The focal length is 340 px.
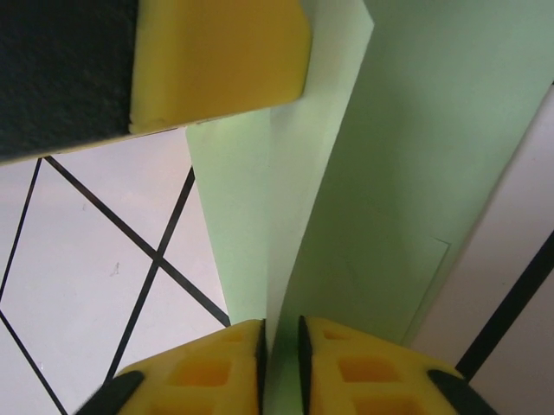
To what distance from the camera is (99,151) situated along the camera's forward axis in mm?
150

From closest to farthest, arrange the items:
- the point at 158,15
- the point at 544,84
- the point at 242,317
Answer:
the point at 158,15 < the point at 544,84 < the point at 242,317

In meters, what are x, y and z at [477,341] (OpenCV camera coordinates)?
(0.047, 0.030, 0.079)

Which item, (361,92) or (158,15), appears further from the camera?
(361,92)

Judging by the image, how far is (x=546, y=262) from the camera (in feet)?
0.237

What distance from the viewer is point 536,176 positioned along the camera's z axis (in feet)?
0.241

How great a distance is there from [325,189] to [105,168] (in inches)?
4.15

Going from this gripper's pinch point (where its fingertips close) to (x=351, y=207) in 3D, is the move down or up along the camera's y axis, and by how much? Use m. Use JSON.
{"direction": "up", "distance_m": 0.035}

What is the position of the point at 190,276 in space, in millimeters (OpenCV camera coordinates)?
(-31, 23, 123)

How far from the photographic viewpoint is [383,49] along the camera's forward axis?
86 mm

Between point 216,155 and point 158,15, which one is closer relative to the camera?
point 158,15

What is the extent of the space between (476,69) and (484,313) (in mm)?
56

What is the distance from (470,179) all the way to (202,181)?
0.082m

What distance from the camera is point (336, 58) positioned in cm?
6.9

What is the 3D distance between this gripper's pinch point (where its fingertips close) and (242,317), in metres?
0.022

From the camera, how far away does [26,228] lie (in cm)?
18.2

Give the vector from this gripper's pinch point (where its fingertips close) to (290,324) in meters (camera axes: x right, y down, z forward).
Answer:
(0.002, -0.003, 0.001)

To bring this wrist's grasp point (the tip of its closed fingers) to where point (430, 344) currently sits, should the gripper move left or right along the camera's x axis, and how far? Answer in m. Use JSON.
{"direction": "right", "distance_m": 0.036}

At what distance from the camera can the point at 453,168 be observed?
0.081 meters

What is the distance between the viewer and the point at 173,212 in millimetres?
127

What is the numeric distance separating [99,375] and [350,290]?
0.410ft

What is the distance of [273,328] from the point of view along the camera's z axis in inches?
3.64

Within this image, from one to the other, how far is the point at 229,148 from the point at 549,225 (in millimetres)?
87

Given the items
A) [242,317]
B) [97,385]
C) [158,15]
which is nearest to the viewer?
[158,15]

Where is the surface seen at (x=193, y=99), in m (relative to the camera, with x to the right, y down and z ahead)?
(-0.011, -0.015, 0.047)

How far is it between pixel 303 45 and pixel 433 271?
6.0 cm
